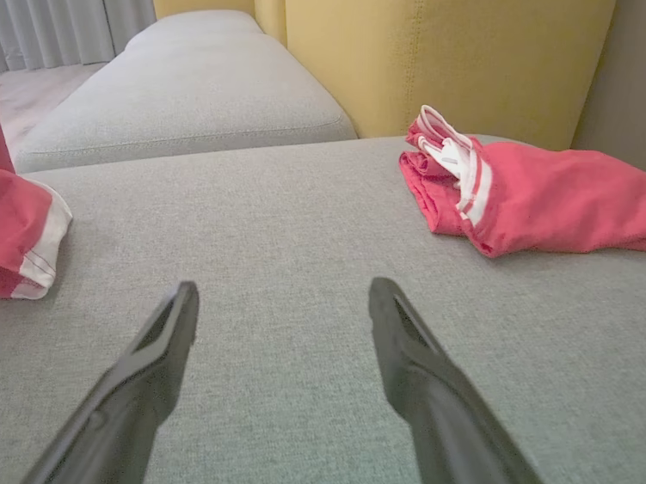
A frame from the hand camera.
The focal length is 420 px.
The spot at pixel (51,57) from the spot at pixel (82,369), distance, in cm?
407.6 centimetres.
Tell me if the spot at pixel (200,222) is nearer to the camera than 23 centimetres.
No.
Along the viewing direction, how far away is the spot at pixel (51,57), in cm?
329.4 centimetres.
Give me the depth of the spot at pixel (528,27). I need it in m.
0.586 metres.
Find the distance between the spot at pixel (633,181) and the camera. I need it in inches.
12.9 inches.
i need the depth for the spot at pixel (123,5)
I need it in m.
3.259 metres.
